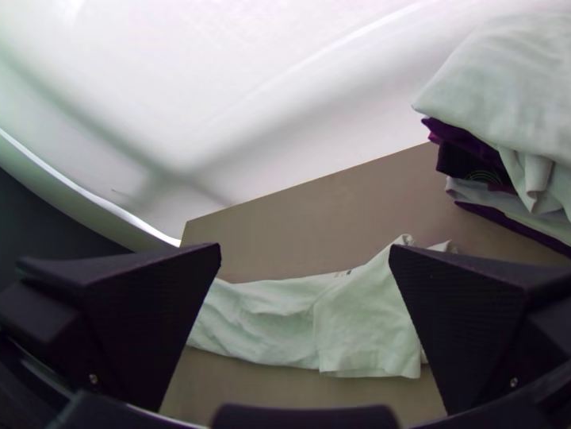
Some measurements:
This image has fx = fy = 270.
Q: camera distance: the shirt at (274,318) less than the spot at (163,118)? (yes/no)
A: yes
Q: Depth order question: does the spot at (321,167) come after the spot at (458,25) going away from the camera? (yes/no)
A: yes
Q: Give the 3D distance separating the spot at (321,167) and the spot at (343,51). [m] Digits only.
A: 0.32
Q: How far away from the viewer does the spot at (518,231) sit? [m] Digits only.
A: 0.27
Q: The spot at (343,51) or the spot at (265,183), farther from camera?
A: spot at (265,183)
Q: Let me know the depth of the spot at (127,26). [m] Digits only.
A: 0.36
